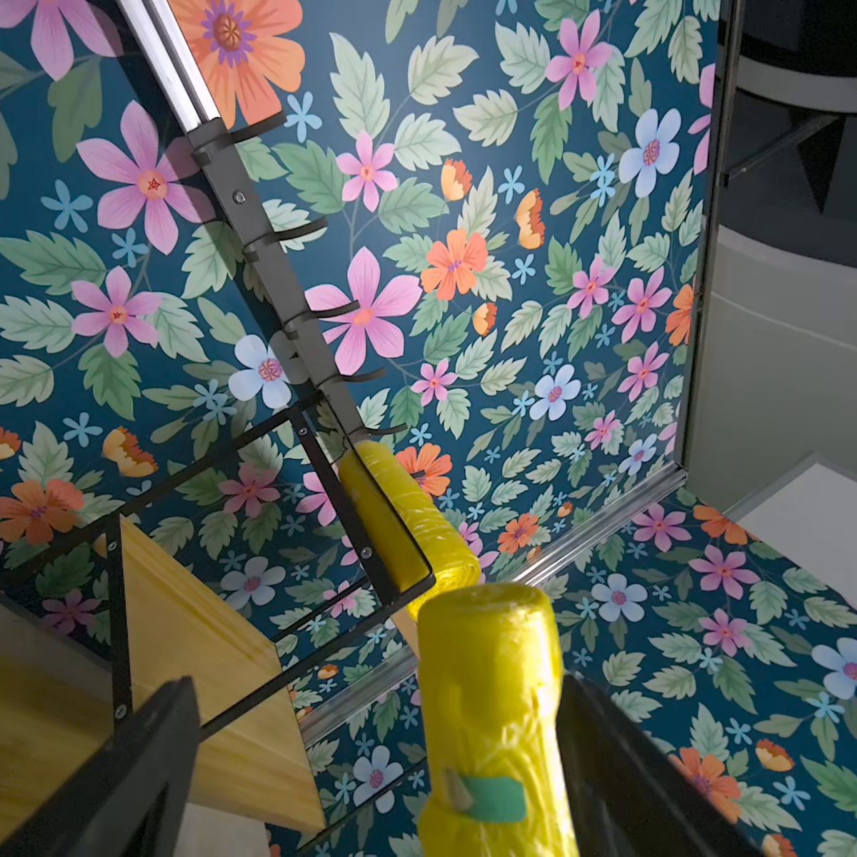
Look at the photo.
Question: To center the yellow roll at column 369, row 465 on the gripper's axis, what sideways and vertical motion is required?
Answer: 0.014 metres to the left, then 0.102 metres down

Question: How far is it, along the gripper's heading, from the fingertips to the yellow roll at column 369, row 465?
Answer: 0.260 metres

